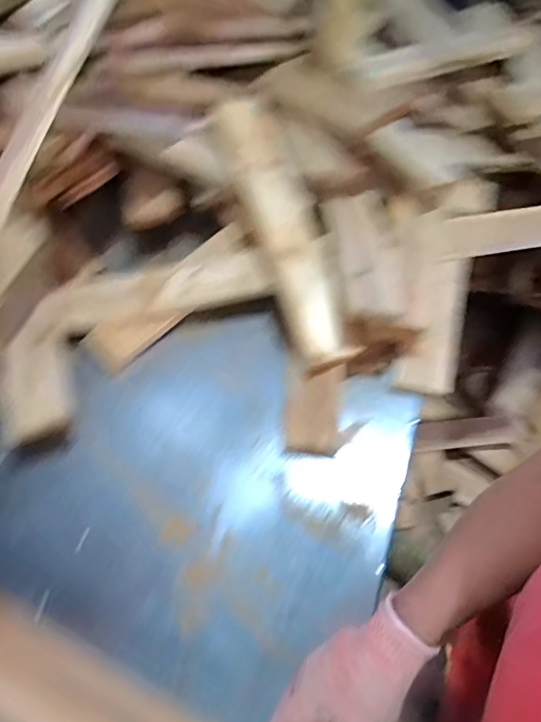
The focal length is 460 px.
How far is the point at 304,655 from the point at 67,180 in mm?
808

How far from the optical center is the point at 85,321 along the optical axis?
0.733 meters

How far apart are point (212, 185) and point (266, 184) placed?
97 mm

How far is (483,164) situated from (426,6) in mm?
455

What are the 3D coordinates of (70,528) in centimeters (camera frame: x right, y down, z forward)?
(-26.8, 22.4, 59.9)

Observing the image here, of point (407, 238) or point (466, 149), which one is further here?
point (466, 149)

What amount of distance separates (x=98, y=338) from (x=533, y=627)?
669mm

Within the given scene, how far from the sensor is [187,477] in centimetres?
62.2

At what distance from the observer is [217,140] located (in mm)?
838

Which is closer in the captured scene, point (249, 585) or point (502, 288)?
point (249, 585)

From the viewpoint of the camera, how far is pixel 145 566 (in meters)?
0.566

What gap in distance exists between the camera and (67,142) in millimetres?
758

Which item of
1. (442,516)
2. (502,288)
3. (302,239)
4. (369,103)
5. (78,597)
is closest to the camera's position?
(78,597)

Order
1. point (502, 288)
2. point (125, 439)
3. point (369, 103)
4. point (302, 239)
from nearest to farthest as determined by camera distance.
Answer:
point (125, 439) → point (302, 239) → point (369, 103) → point (502, 288)

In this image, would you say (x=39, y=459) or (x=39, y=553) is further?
(x=39, y=459)

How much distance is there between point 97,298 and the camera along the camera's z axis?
0.745m

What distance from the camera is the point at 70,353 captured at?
0.720 metres

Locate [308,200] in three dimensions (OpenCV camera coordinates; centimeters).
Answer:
(6.4, -26.7, 79.1)

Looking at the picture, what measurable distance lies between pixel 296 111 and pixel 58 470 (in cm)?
74.3

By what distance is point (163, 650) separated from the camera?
50.9cm

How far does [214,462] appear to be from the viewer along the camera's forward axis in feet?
2.101

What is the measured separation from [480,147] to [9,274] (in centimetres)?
97.7

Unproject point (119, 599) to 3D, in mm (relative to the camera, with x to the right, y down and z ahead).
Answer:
(-185, 290, 542)
